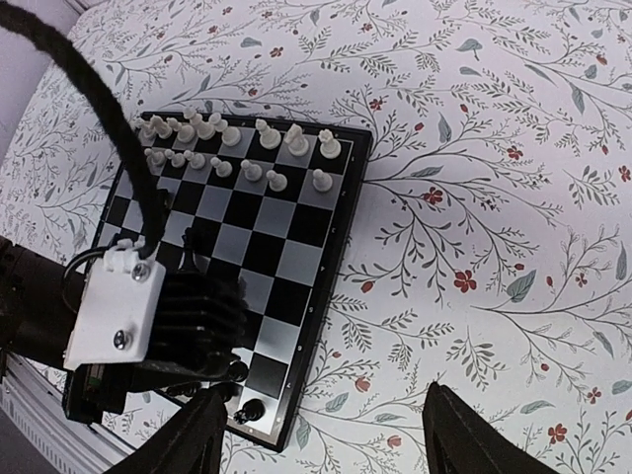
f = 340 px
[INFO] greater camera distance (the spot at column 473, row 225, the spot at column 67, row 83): the spot at column 67, row 83
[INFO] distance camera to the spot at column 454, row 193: 10.6 inches
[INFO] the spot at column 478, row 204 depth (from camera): 10.3 inches
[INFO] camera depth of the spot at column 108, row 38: 18.5 inches
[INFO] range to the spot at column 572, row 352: 8.4 inches
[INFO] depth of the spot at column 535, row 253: 9.5 inches
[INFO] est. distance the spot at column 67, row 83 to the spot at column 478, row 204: 27.2 inches
